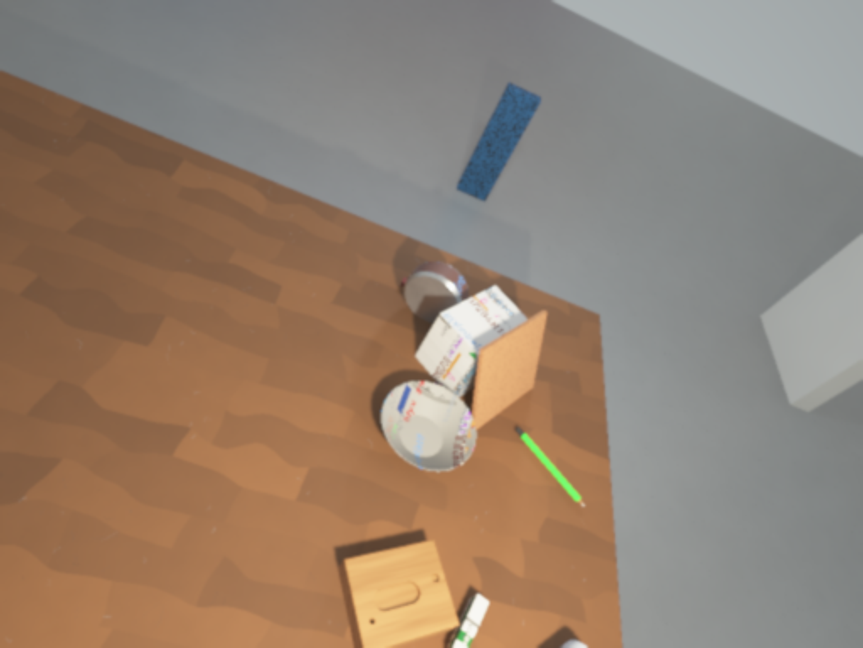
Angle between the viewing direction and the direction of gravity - 45 degrees
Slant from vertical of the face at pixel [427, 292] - 0 degrees
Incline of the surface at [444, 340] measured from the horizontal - 90 degrees
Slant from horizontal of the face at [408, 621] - 0 degrees
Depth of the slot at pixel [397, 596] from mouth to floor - 0.5 centimeters
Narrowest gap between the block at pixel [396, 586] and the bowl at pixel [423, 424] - 7.2 centimeters
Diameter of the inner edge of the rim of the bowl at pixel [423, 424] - 11.3 centimeters
